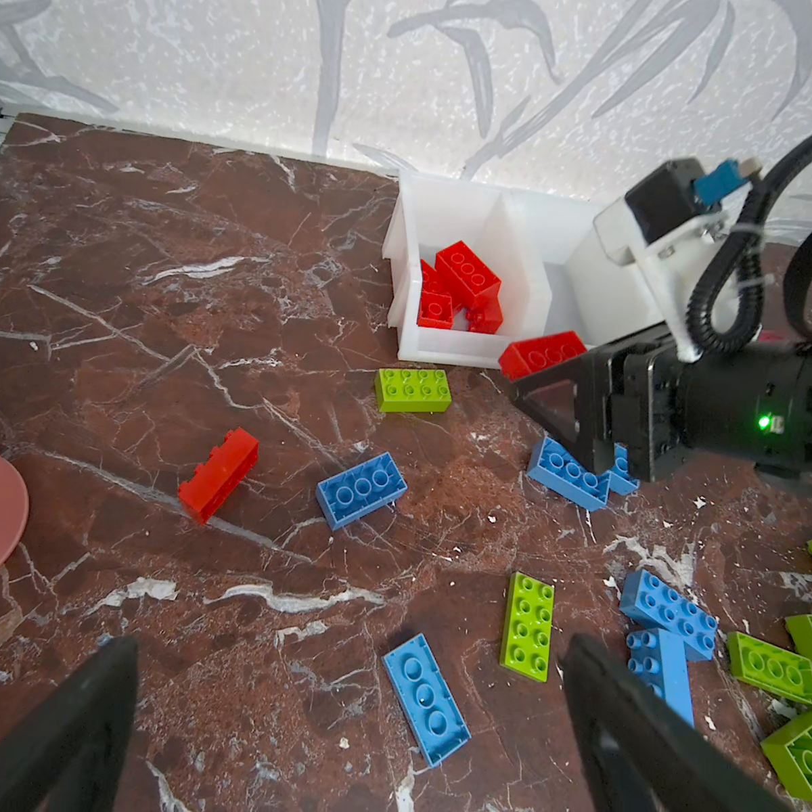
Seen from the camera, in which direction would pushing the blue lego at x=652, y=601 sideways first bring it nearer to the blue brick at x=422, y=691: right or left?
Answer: Left.
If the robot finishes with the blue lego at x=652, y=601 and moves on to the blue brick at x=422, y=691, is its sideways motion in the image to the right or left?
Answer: Left.
